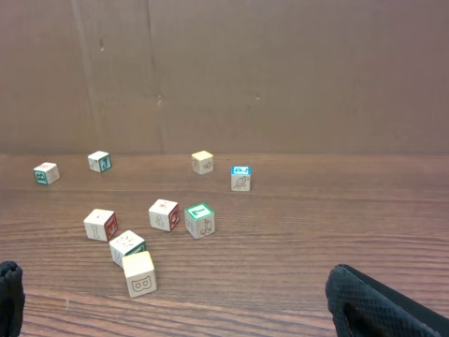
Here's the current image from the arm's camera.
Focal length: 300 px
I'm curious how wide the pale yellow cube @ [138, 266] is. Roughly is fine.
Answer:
0.03 meters.
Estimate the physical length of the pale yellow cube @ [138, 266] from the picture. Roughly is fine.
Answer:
0.04 meters.
